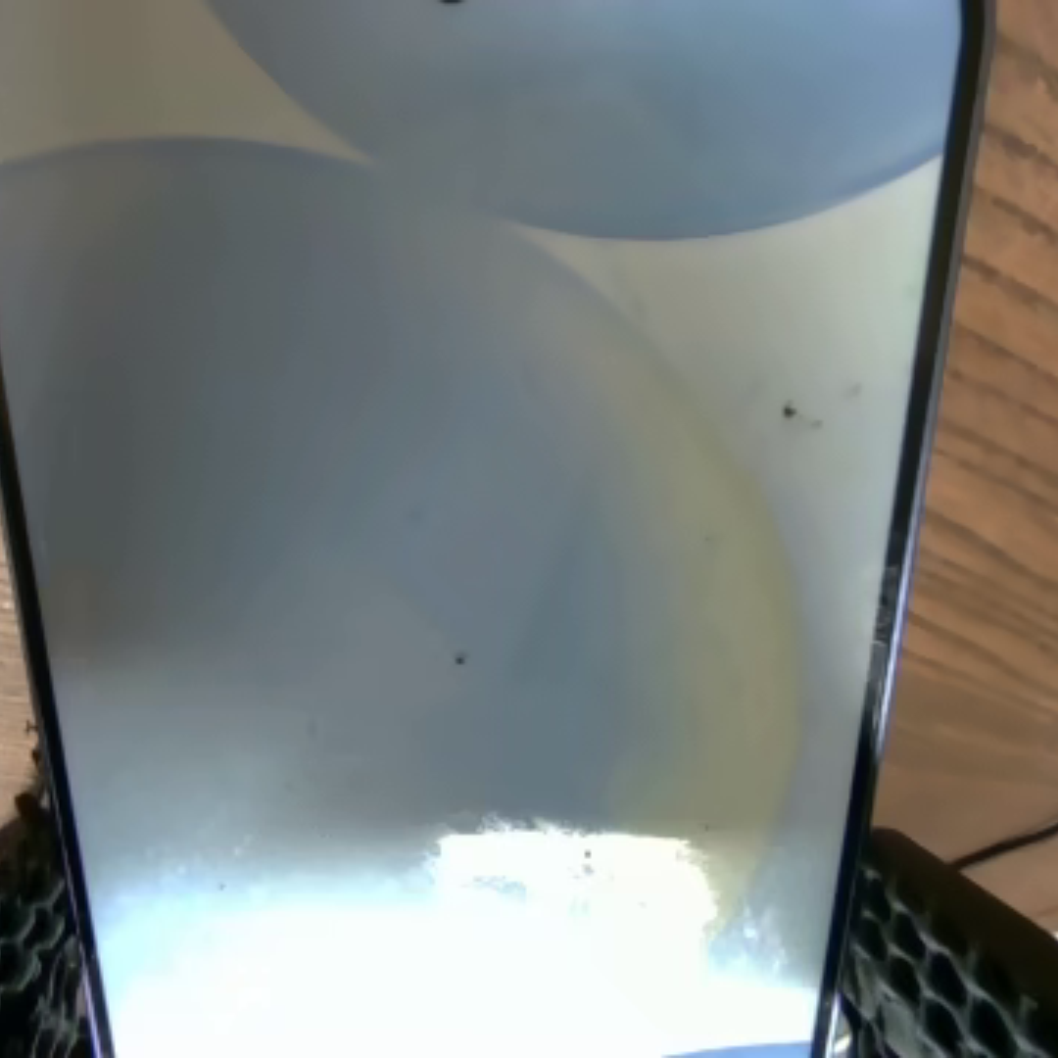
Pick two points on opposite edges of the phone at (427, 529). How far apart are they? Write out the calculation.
Real size ≈ 7.6 cm
Edge pixels: (7, 529), (918, 529)
Size in the image = 918 - 7 = 911 px
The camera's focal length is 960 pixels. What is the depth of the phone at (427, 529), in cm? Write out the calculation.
Distance = focal length × real size / size in the image = 960 × 7.6 / 911 = 8.0 cm
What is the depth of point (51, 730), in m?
0.083
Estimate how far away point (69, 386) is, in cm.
7.4
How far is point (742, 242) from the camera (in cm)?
7.2
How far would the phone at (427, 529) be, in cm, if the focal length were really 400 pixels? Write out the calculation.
Distance = focal length × real size / size in the image = 400 × 7.6 / 911 = 3.3 cm
